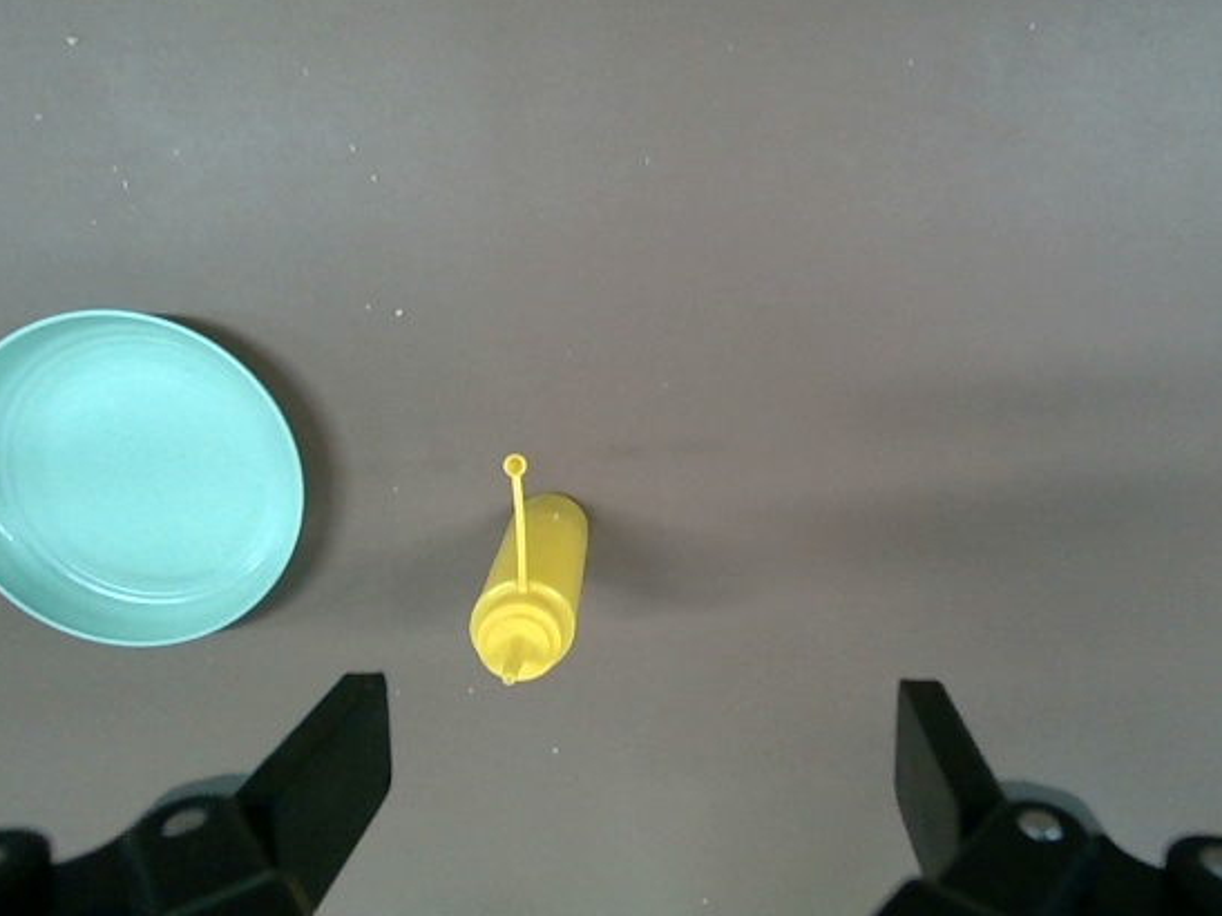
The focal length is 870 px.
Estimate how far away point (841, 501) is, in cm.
53.2
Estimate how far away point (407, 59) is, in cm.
47.6
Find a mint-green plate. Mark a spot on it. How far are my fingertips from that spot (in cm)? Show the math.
Where the fingertips would meet: pixel (652, 698), depth ≈ 16.4 cm
Mint-green plate: pixel (146, 468), depth ≈ 50.5 cm
Forward = object depth - fingertip depth = 50.5 - 16.4 = 34.1 cm
Right of the fingertips ≈ -32.0 cm
Down from the fingertips ≈ -1.0 cm
Distance = √(forward² + right² + down²) = √(34.1² + (-32.0)² + (-1.0)²) = 46.8 cm
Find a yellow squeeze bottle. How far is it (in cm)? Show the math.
Position in the image: (521, 619)
Edge pixels: (491, 565), (581, 583)
Apparent span = √((581 - 491)² + (583 - 565)²) = 92 px
Real span ≈ 4.4 cm
Distance from the camera = focal length × real span / apparent span = 870 × 4.4 / 92 = 41.6 cm
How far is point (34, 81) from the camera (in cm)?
46.9
